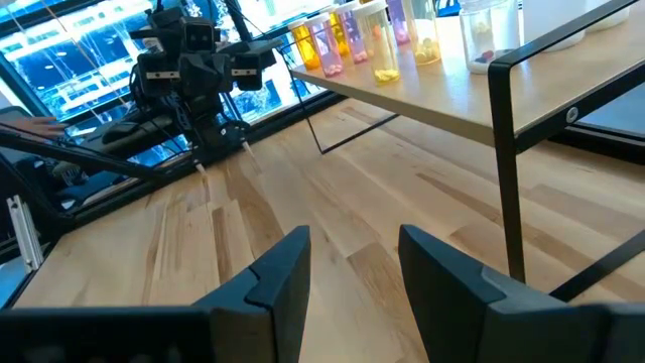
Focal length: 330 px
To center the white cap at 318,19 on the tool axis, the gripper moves 2.3cm to the left and 10.0cm up.
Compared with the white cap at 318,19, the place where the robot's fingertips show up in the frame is lower.
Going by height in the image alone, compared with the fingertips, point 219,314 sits lower.
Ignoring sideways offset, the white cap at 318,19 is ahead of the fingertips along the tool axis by 33.1cm.
